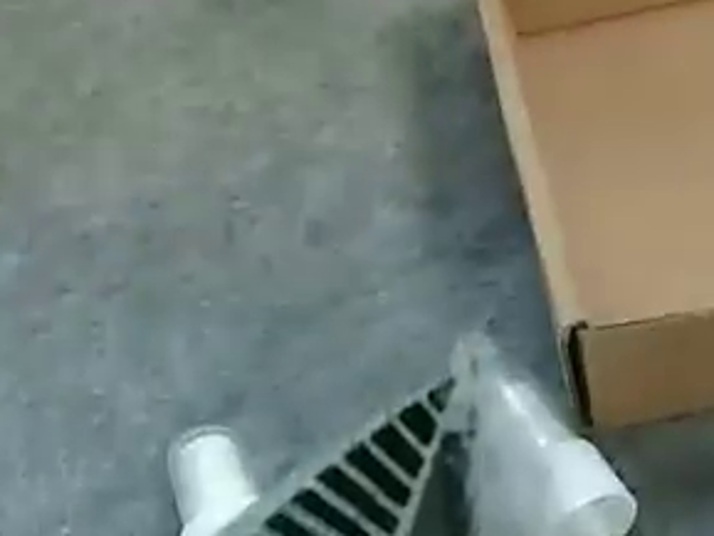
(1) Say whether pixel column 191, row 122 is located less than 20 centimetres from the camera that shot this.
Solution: Nope
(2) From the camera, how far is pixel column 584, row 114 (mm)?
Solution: Approximately 315 millimetres.
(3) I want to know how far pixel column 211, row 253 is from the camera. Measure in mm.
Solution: 315 millimetres, roughly.
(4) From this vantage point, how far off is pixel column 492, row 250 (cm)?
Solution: 29.3 centimetres, roughly.
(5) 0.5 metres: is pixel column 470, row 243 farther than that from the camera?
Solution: Nope
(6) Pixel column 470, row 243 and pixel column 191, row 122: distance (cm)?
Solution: The distance is about 10.6 centimetres.
